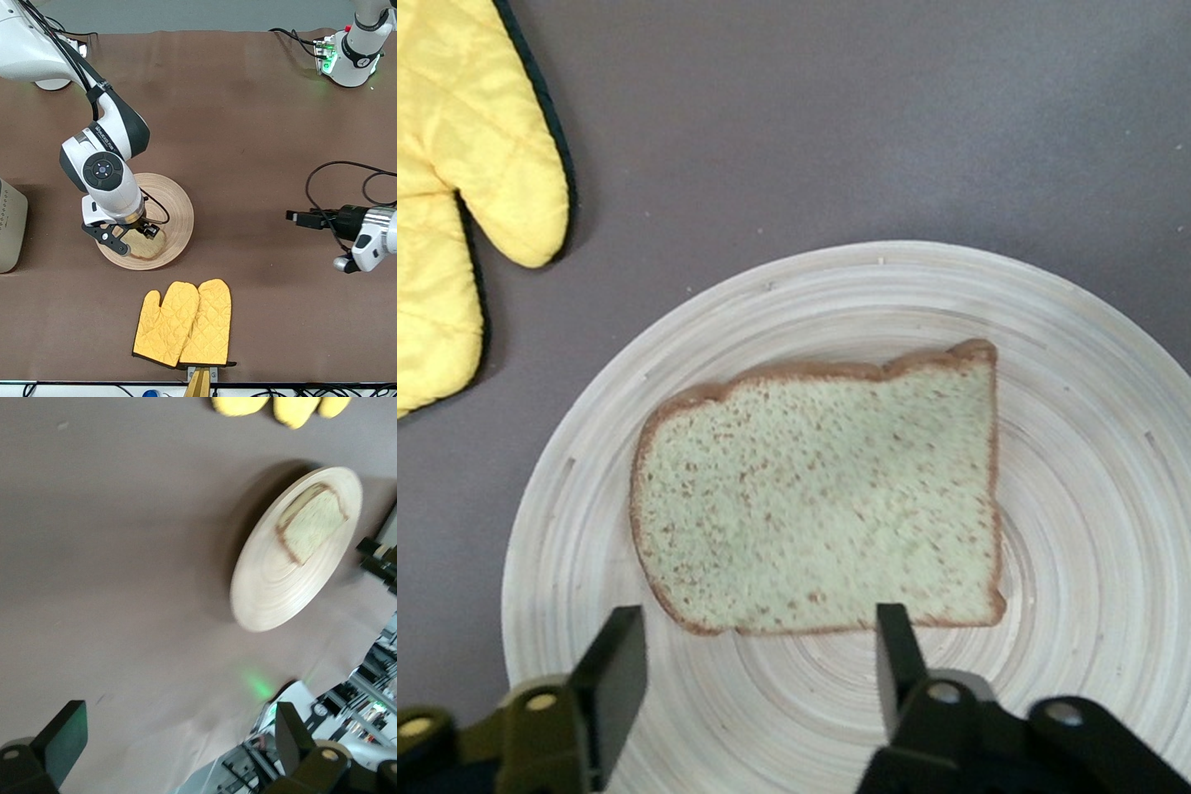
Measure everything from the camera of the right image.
[request] Quick one: fingertip distance to the toast seen at (823, 515)?
Options: 6.6 inches | 3.8 inches | 2.2 inches
[reply] 3.8 inches
